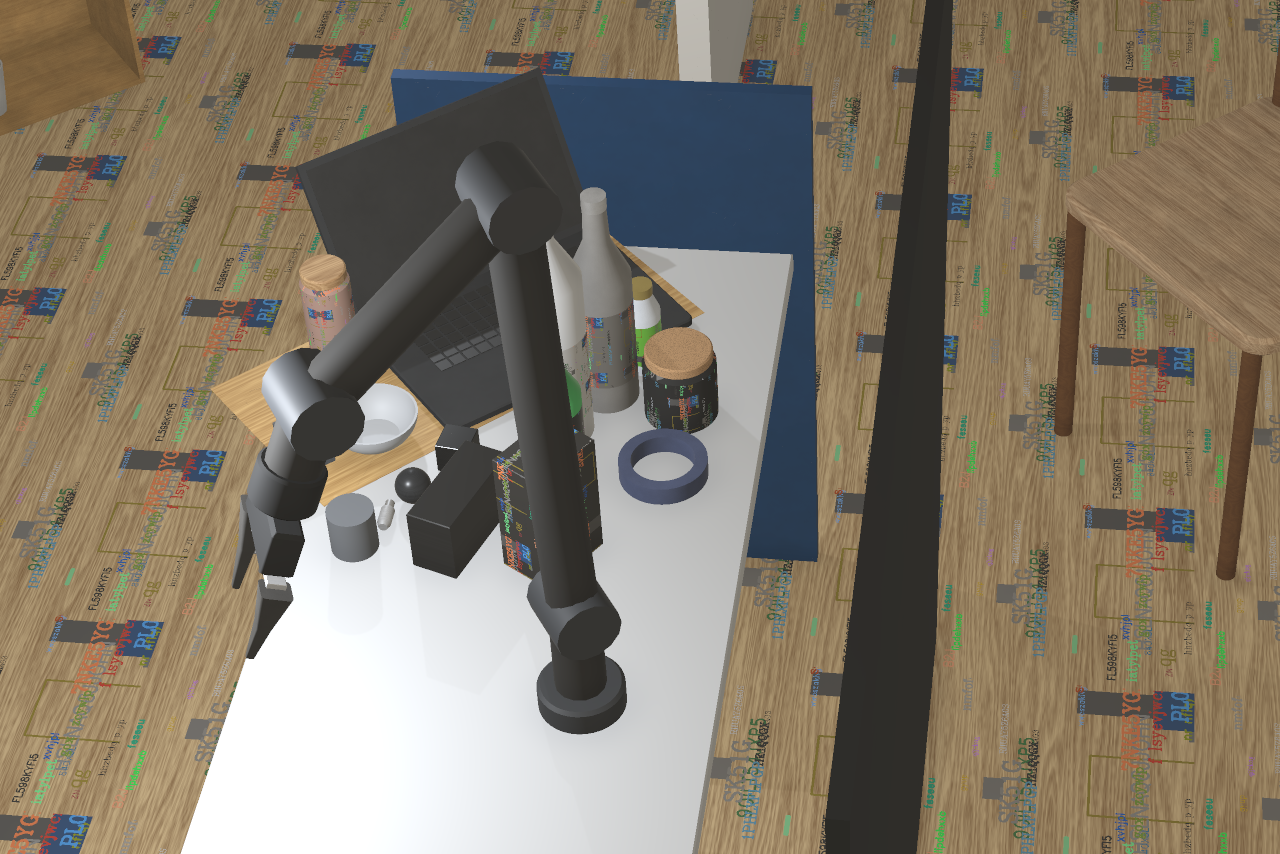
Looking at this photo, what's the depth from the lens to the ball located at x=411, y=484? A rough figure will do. The camera is 3.3 m from the ball located at x=411, y=484.
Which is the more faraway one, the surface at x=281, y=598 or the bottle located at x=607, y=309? The bottle located at x=607, y=309 is more distant.
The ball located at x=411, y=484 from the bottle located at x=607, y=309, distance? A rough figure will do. 0.3 m or so.
